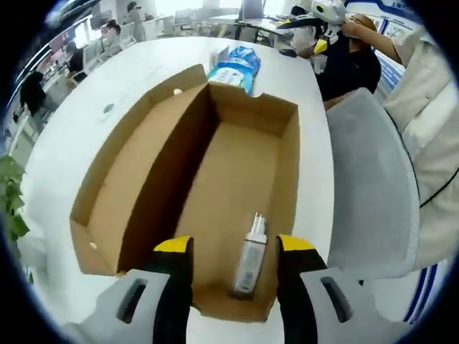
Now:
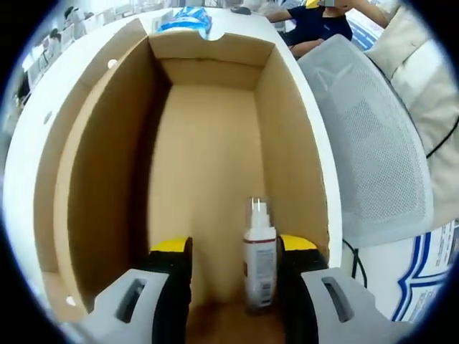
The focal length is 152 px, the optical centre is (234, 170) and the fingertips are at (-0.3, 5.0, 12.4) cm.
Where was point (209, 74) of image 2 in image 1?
[248, 120]
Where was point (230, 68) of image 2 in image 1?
[264, 118]
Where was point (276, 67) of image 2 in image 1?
[294, 125]
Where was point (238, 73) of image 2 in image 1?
[269, 122]
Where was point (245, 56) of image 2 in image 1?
[275, 112]
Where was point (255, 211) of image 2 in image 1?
[256, 222]
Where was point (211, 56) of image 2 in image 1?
[251, 108]
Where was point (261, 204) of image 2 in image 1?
[262, 218]
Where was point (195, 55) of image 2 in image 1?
[240, 104]
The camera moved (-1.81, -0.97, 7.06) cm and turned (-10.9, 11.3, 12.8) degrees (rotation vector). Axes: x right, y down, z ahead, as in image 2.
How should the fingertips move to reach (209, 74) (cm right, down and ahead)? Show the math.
In image 1: (248, 120)
Lens distortion: too large to triangulate
Estimated depth ~ 17.4 cm
Right of the camera ~ -3.5 cm
Down from the camera ~ -13.0 cm
Offset = (right, down, depth) - fingertips = (-3.5, -13.0, 17.4) - (-0.3, 5.0, 12.4) = (-3.2, -18.0, 5.0) cm
Between the fingers? no
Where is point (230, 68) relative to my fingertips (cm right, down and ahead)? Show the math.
In image 1: (264, 118)
Lens distortion: too large to triangulate
Estimated depth ~ 16.6 cm
Right of the camera ~ -0.6 cm
Down from the camera ~ -13.4 cm
Offset = (right, down, depth) - fingertips = (-0.6, -13.4, 16.6) - (-0.3, 5.0, 12.4) = (-0.3, -18.4, 4.2) cm
Between the fingers? no
